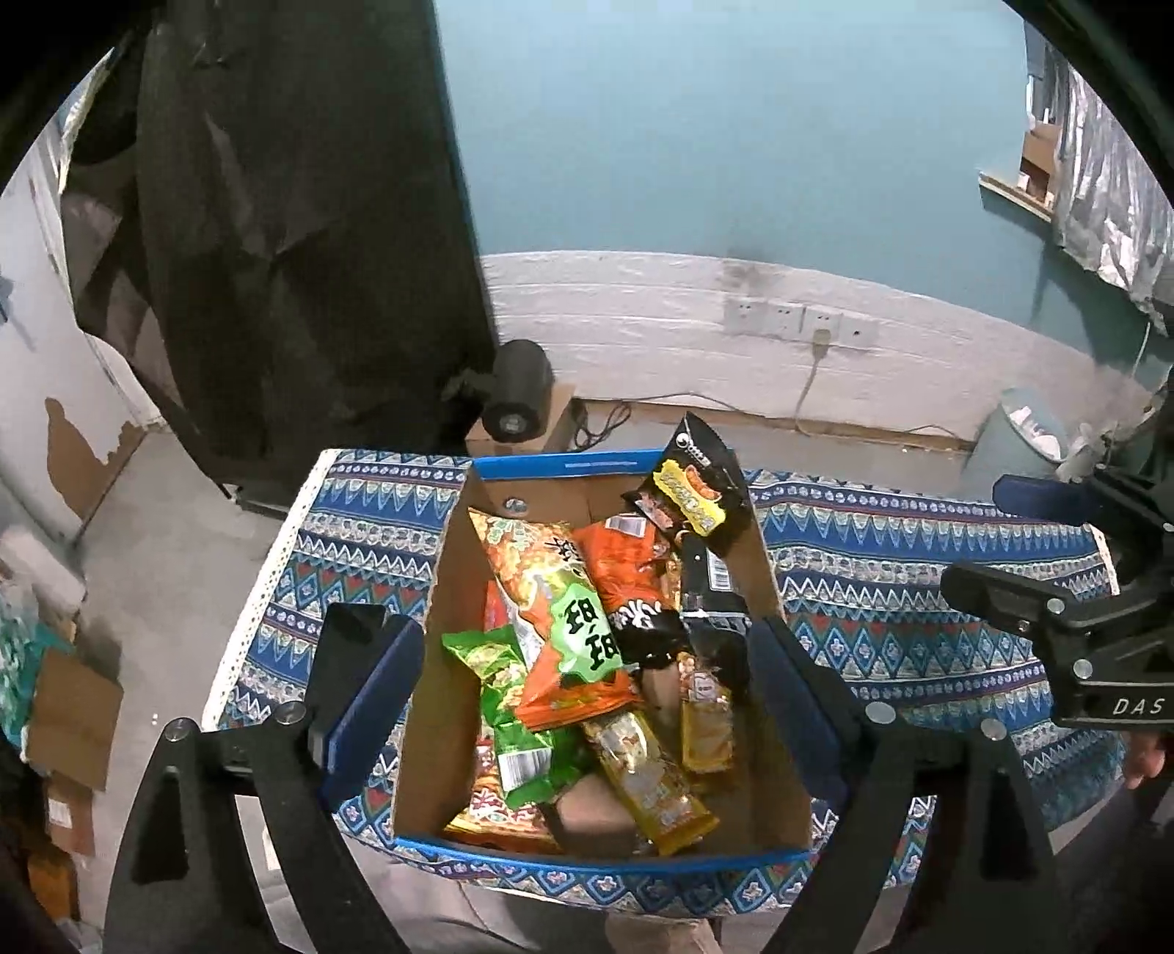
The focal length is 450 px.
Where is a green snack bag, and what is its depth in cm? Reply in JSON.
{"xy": [536, 763], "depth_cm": 24.8}
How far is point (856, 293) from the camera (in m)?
0.732
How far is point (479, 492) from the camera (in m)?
0.392
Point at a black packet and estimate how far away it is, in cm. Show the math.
Position in the image: (695, 488)
Edges: (659, 460), (744, 526)
Size in the image = sqrt((744 - 659)^2 + (526 - 460)^2) = 108 px
Real size ≈ 8.2 cm
Distance from the camera = focal length * real size / size in the image = 450 * 8.2 / 108 = 34.2 cm
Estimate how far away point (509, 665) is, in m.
0.276
